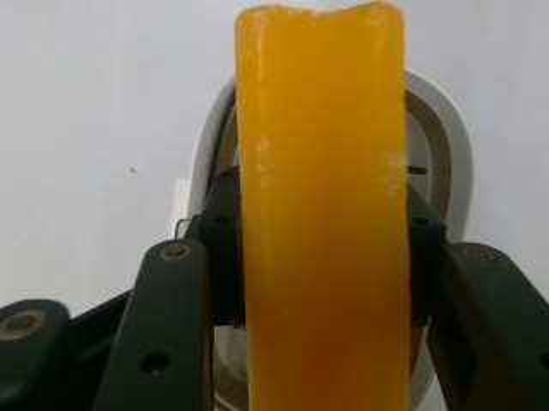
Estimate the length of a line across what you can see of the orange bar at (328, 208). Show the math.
Actual size ≈ 3.2 cm
Edges: (242, 211), (405, 206)
Size in pixels = √((405 − 242)² + (211 − 206)²) = 163 px
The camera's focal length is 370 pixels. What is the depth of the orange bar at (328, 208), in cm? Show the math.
Distance = focal length × actual size / size in pixels = 370 × 3.2 / 163 = 7.3 cm
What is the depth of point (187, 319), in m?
0.059
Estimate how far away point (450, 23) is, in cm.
15.6
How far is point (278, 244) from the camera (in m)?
0.072
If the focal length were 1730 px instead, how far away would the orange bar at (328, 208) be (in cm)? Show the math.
Distance = focal length × actual size / size in pixels = 1730 × 3.2 / 163 = 34.0 cm
